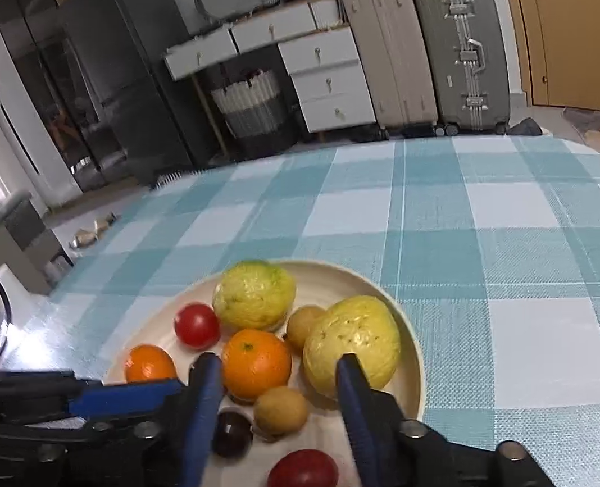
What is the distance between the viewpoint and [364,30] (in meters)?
1.33

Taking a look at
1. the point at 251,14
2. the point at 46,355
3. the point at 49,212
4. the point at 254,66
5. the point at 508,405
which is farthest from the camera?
the point at 49,212

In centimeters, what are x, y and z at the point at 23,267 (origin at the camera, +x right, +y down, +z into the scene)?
(-106.1, 6.2, 101.3)

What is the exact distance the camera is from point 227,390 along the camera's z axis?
7.79 inches

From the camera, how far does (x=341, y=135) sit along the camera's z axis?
180.6cm

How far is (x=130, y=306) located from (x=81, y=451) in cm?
29.1

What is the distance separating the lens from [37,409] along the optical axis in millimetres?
95

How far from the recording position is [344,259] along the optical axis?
28.1cm

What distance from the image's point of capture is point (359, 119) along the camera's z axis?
5.450ft

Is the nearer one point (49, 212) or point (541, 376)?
point (541, 376)

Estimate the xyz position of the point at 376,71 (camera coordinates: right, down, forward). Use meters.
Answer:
(0.364, -0.817, 1.457)

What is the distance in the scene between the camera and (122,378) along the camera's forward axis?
0.20 metres

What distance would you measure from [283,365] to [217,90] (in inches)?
73.60

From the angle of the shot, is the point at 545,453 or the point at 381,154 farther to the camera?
the point at 381,154

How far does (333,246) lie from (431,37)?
4.704 ft

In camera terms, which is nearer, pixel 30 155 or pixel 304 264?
pixel 304 264

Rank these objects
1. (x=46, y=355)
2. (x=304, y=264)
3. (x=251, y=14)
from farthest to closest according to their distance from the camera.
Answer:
(x=251, y=14), (x=46, y=355), (x=304, y=264)

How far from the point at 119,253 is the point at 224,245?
0.602 feet

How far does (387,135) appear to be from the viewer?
1692 mm

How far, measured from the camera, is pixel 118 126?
2.04 m

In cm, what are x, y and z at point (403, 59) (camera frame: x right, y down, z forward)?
(47.7, -85.2, 137.4)

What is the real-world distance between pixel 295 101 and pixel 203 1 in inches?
39.07

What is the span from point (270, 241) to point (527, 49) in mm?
2138
